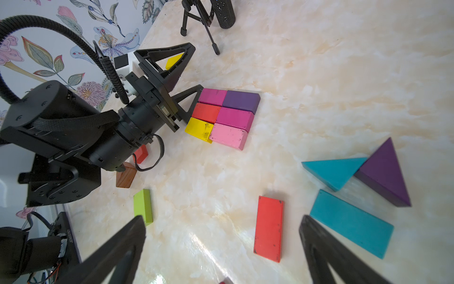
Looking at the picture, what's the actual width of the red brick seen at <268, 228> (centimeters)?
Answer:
3.0 cm
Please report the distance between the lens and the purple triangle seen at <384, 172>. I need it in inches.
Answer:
5.7 in
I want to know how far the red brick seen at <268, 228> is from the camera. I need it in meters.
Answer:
0.187 m
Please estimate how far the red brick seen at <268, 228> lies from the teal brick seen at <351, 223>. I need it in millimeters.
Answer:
82 mm
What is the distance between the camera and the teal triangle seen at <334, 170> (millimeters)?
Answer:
163 mm
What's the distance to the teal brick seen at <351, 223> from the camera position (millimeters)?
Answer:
155 mm
